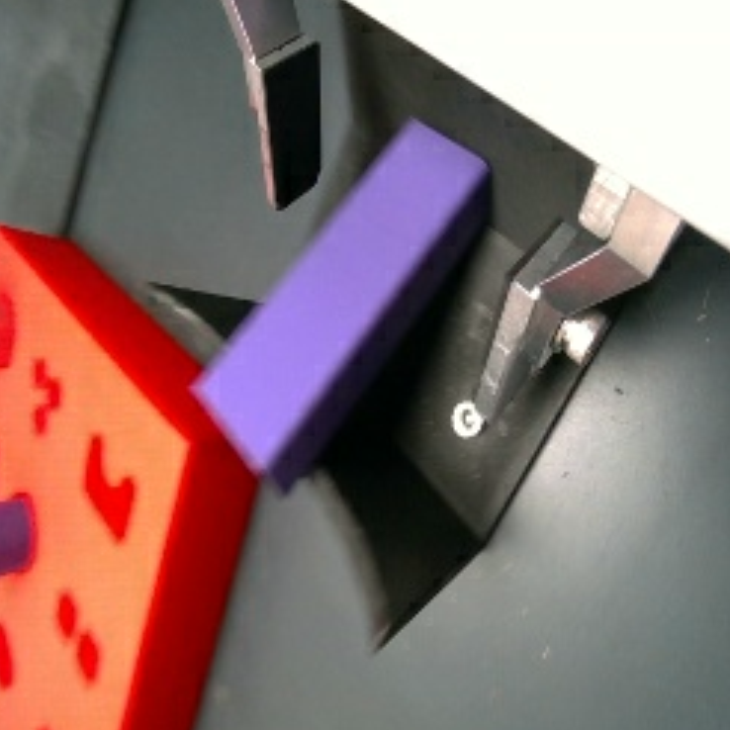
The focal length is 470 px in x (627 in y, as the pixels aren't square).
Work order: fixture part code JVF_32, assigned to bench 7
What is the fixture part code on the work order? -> The fixture part code is JVF_32.
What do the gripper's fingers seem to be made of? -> Mostly metal
At what distance from the camera does the point seen at [428, 505] appear? -> ~16.3 cm
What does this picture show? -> A close view of two gripper fingers on either side of a long purple block, with a red board with cut-out shapes beside it on a dark surface.
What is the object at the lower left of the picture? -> A red board with shaped holes
